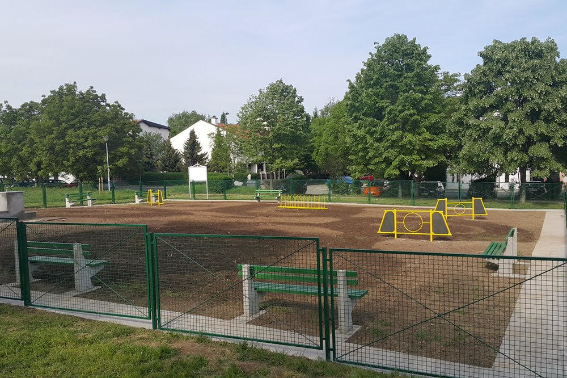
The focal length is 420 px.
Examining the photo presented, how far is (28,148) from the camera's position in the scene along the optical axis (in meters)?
48.6

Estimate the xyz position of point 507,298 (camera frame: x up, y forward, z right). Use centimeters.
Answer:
(-197, 764, 402)

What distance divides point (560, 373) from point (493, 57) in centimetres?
2954

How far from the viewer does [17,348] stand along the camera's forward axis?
17.8 feet

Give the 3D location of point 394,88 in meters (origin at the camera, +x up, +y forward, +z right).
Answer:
(8.48, 36.00, 9.39)

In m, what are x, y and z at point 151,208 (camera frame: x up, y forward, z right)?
(-1.35, 29.33, -9.10)

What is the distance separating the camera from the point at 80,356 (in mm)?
5152

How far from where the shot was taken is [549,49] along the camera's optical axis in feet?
92.6

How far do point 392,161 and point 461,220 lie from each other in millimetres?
15096

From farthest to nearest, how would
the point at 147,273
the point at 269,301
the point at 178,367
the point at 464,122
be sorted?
the point at 464,122 → the point at 269,301 → the point at 147,273 → the point at 178,367

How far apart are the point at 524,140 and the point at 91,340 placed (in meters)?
29.0

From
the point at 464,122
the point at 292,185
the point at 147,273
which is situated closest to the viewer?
the point at 147,273

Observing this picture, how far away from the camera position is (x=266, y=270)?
651cm

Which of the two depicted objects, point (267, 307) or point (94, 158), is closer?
point (267, 307)

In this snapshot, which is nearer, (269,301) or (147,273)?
(147,273)

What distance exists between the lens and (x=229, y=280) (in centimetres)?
861

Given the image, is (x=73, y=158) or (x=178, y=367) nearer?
(x=178, y=367)

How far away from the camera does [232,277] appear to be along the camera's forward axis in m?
8.93

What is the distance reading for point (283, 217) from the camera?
2284cm

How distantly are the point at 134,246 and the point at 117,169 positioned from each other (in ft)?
126

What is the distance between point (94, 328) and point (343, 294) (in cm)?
366

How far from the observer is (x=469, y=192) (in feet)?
104

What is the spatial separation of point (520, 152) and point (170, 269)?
2620cm
